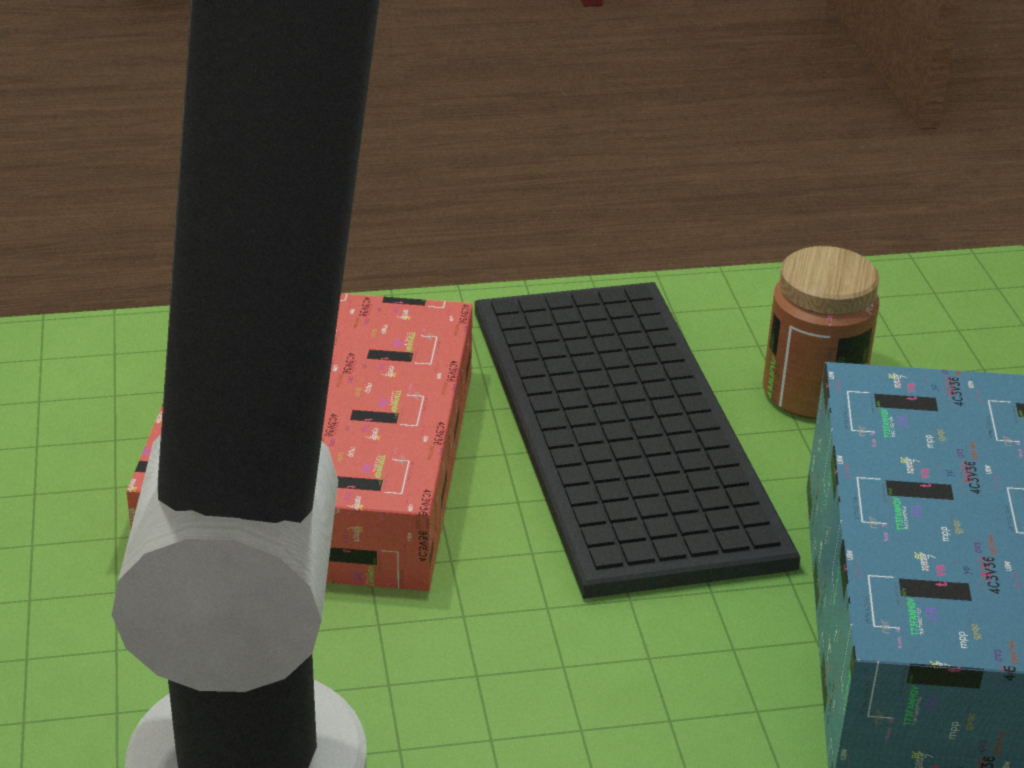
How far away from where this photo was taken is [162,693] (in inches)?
40.08

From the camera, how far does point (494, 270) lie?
2.961 metres

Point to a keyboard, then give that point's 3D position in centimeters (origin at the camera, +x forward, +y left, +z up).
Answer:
(630,442), at (118.2, -7.4, -3.6)

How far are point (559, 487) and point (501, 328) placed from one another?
172 millimetres

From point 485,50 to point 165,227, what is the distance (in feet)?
2.755

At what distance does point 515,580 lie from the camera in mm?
1100

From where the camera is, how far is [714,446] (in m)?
1.181

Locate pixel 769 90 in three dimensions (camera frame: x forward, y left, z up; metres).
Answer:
(3.490, -0.472, 0.538)

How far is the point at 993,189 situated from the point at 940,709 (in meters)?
2.410

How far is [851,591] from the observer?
3.132ft

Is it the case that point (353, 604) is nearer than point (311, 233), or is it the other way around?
point (311, 233)

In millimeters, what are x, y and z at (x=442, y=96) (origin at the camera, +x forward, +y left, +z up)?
(3436, 125, 519)

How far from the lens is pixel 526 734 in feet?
3.283

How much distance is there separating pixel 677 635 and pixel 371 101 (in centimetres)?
245.9

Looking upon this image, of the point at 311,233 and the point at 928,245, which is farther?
the point at 928,245

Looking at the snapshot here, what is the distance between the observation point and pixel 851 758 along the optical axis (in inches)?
37.50

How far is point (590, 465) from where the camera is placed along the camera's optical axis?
116.2cm
